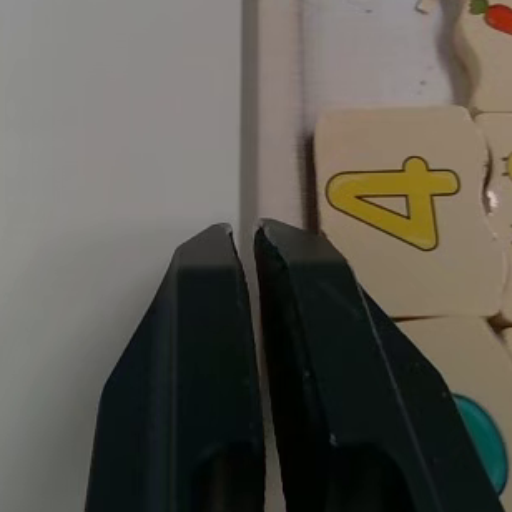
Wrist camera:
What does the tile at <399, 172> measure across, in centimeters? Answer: Roughly 2.6 centimeters.
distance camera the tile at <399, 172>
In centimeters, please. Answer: 10.9 centimeters.
